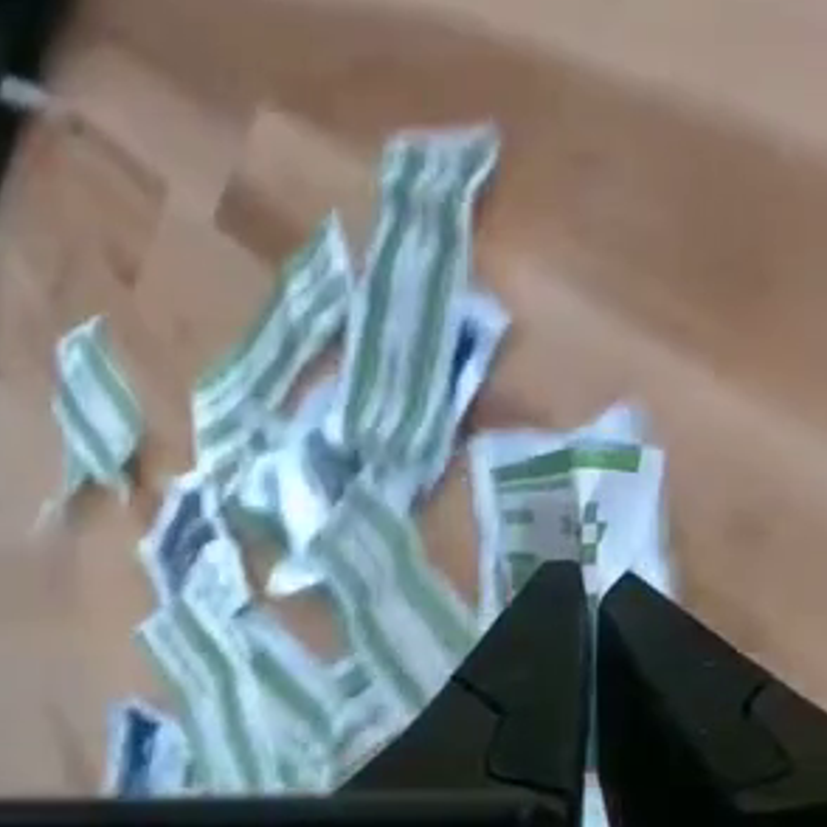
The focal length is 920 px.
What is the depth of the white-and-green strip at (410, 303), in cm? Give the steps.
Real span: about 8.8 cm
Opposite edges: (383, 464), (441, 131)
Apparent span = sqrt((441 - 383)^2 + (464 - 131)^2) = 338 px
Depth = focal length * real span / apparent span = 920 * 8.8 / 338 = 24.0 cm
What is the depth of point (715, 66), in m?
0.18
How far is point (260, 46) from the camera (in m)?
0.31
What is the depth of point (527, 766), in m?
0.06
